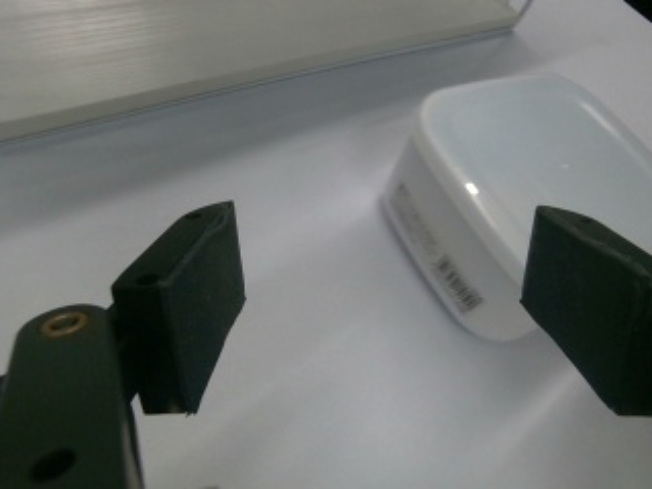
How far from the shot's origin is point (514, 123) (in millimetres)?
203

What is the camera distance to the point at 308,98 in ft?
0.89

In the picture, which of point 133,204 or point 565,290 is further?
point 133,204

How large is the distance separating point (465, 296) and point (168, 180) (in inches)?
5.90

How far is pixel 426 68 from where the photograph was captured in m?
0.32

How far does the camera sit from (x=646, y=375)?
0.07 m

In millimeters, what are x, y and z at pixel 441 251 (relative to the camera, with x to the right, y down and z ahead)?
(54, 3, 202)

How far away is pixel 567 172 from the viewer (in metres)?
0.19

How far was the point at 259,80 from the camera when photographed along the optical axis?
10.17 inches

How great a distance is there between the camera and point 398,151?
266mm

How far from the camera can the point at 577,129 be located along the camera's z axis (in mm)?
213

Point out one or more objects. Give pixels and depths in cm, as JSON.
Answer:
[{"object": "container", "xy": [545, 174], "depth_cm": 19.0}]

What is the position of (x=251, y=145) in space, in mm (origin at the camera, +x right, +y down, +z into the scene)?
(-39, -53, 240)

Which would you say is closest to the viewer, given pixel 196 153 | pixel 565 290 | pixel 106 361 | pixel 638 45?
pixel 106 361

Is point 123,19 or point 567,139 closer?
point 567,139

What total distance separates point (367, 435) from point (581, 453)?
10.3 cm

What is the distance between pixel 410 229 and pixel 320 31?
0.507 ft

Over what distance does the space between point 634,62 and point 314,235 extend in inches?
16.00
